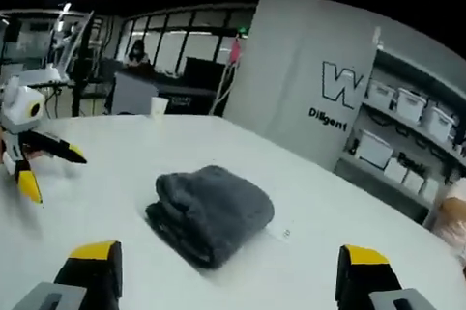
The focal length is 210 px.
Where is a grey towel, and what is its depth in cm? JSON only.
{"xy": [207, 211], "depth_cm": 26.6}
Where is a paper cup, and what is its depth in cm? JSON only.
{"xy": [158, 103], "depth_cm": 75.2}
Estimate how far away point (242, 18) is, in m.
3.193
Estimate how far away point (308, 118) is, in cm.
242.6
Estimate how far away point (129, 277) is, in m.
0.196
